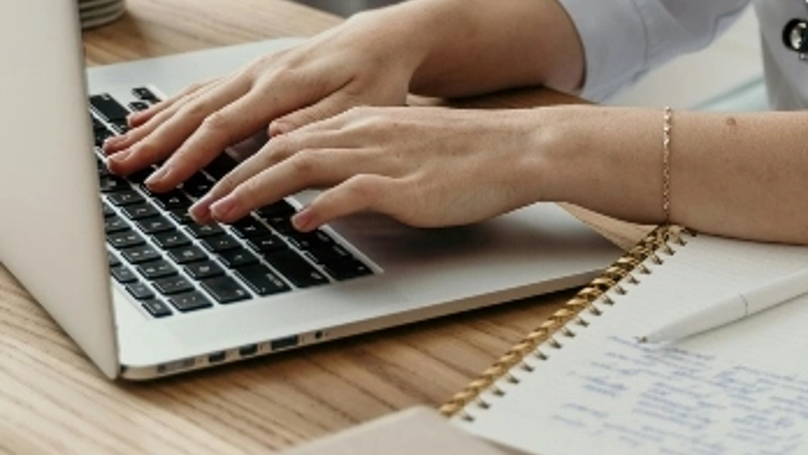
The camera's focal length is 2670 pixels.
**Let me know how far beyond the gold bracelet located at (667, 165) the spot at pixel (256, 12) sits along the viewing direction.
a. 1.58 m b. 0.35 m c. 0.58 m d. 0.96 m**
b.

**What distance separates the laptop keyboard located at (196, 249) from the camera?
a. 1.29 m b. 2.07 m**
a.

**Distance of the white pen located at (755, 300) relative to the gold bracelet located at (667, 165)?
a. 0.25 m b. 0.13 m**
b.

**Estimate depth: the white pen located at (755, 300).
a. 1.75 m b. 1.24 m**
b.

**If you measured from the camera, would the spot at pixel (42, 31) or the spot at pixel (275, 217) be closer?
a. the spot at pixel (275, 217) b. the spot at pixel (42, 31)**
b.

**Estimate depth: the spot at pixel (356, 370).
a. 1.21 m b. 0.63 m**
a.

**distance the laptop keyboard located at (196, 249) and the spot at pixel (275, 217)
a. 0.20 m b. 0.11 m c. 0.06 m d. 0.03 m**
c.

